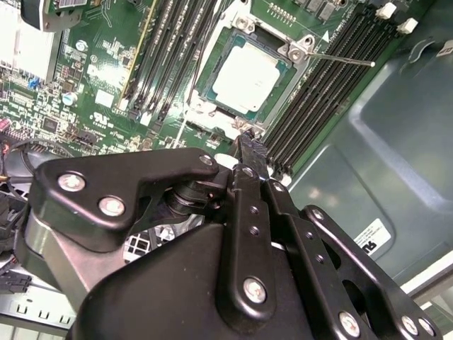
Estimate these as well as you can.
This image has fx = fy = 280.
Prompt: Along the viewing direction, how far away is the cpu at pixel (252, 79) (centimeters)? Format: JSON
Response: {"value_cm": 21.6}

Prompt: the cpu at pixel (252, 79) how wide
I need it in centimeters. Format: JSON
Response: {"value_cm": 4.3}

